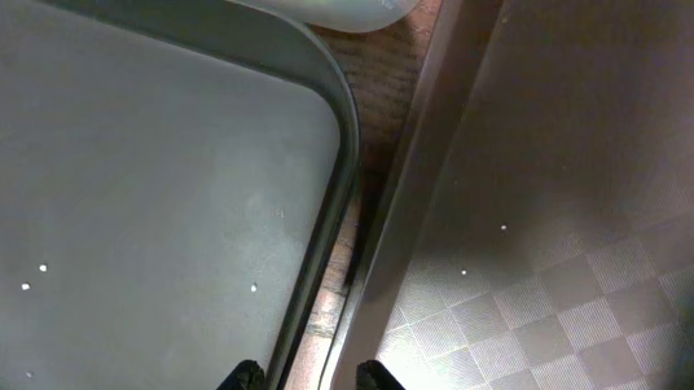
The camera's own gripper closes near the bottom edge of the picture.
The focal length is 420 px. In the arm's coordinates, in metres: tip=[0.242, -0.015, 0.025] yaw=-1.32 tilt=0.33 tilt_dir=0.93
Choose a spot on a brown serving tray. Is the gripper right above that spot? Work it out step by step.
Brown serving tray: at (536, 259)
Where the gripper would land: (327, 320)
Gap right in the image ≈ 0.056 m
Gap up in the image ≈ 0.024 m
Image right, in the arm's axes = (cos(yaw), sin(yaw)) = (cos(-1.32), sin(-1.32)) = (0.248, -0.969)
Image up, in the arm's axes = (-sin(yaw), cos(yaw)) = (0.969, 0.248)
Move = gap right * image right + gap up * image up = 0.056 * (0.248, -0.969) + 0.024 * (0.969, 0.248) = (0.037, -0.048) m
Goal = tip + move = (0.242, -0.015) + (0.037, -0.048) = (0.279, -0.063) m
Length of the move = sqrt(0.037^2 + (-0.048)^2) = 0.061 m
Lined up (within 0.02 m)? 0.061 >= 0.02, so no
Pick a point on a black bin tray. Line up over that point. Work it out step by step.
Black bin tray: at (83, 195)
Where the gripper would land: (327, 320)
Gap right in the image ≈ -0.085 m
Gap up in the image ≈ 0.036 m
Image right, in the arm's axes = (cos(yaw), sin(yaw)) = (cos(-1.32), sin(-1.32)) = (0.248, -0.969)
Image up, in the arm's axes = (-sin(yaw), cos(yaw)) = (0.969, 0.248)
Move = gap right * image right + gap up * image up = -0.085 * (0.248, -0.969) + 0.036 * (0.969, 0.248) = (0.014, 0.091) m
Goal = tip + move = (0.242, -0.015) + (0.014, 0.091) = (0.256, 0.076) m
Length of the move = sqrt(0.014^2 + 0.091^2) = 0.092 m
Already lined up (within 0.02 m)? 0.092 >= 0.02, so no
